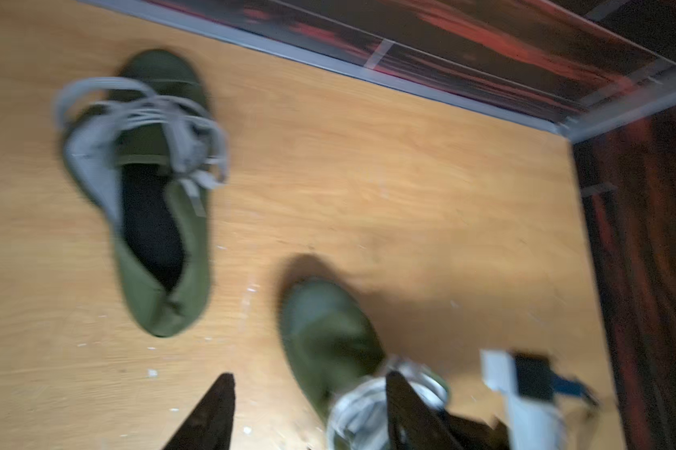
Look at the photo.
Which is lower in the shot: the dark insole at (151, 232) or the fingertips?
the fingertips
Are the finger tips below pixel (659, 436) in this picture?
no
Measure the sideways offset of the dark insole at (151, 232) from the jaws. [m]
left 0.124 m
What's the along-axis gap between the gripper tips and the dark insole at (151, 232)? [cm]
13.5 cm
